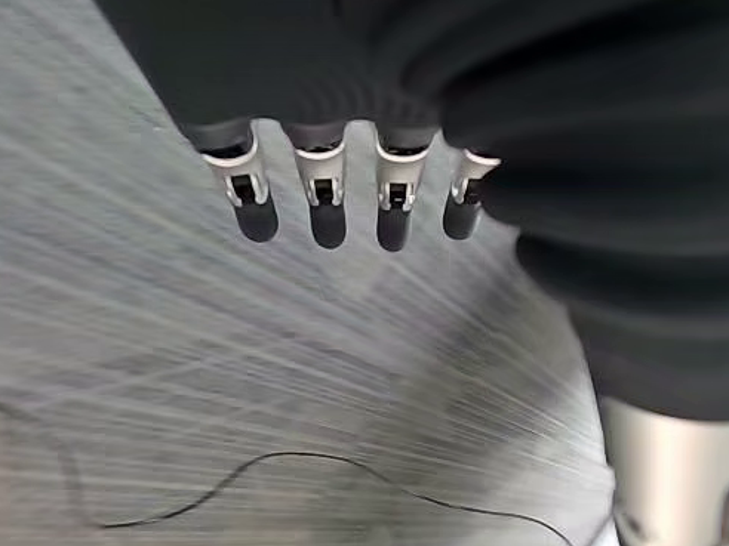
Point [636, 237] vs point [234, 164]: is the first one farther from the camera?
Options: No | Yes
No
Point [708, 299] vs point [237, 391]: is the first one farther from the camera?
Options: Yes | No
No
Point [307, 370] vs point [113, 296]: is the first one farther from the camera?
Options: Yes | No
Yes
depth from camera for point [294, 252]
Options: 41 cm | 68 cm
68 cm
